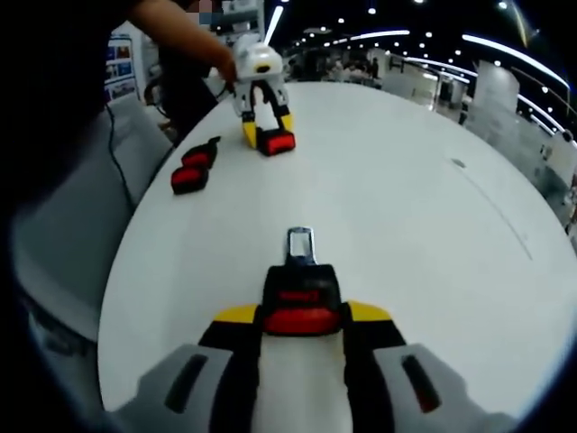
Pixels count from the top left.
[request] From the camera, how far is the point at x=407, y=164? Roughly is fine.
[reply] 10 inches
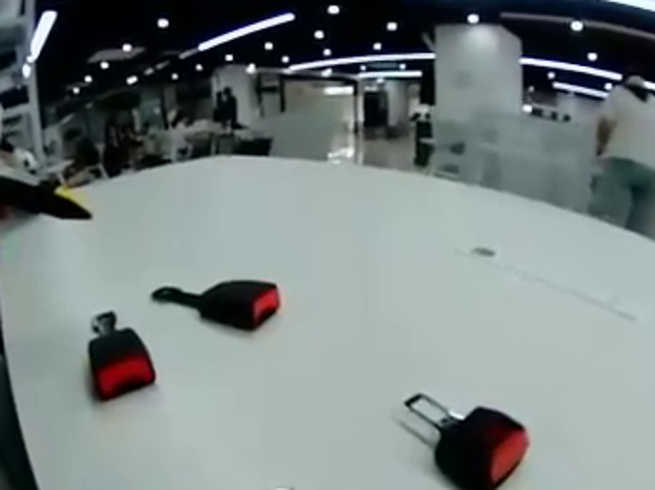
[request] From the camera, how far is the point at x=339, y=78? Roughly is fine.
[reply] 236 inches
